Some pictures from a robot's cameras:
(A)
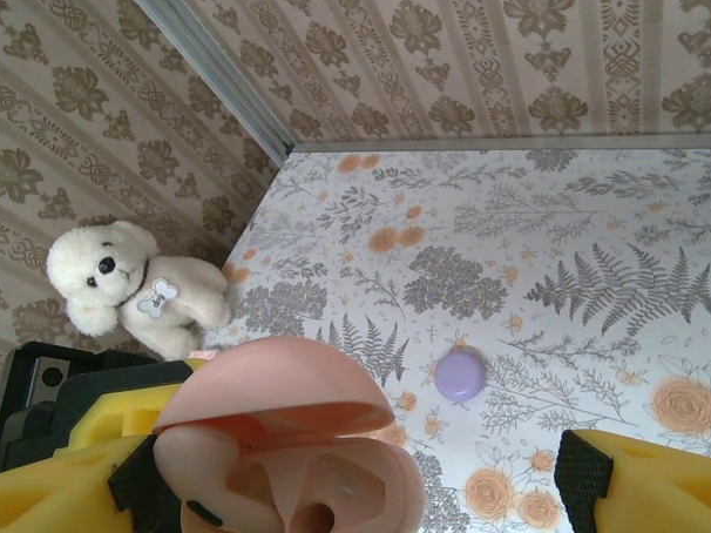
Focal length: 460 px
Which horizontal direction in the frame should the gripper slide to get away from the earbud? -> Right
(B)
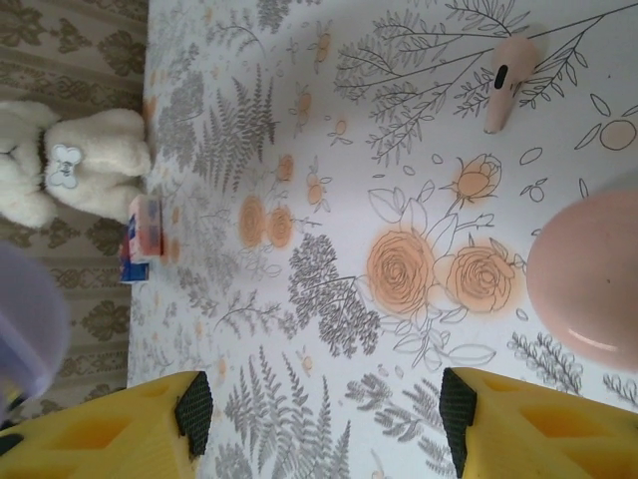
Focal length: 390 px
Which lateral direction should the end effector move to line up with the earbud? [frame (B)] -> Right
